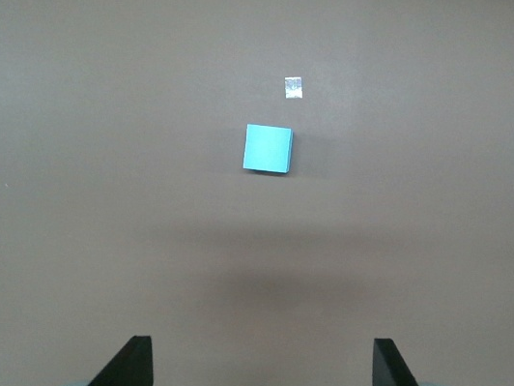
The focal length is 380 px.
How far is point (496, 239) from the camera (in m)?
0.583
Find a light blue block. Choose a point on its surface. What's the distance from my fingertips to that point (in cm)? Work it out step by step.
Where the fingertips would meet: pixel (264, 345), depth ≈ 16.4 cm
Light blue block: pixel (269, 143), depth ≈ 53.7 cm
Ahead = object depth − fingertip depth = 53.7 − 16.4 = 37.3 cm
Right of the fingertips ≈ -1.7 cm
Down from the fingertips ≈ -14.8 cm
Straight-line distance = √(ahead² + right² + down²) = √(37.3² + (-1.7)² + (-14.8)²) = 40.2 cm
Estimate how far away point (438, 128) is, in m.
0.559
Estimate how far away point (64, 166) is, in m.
0.586
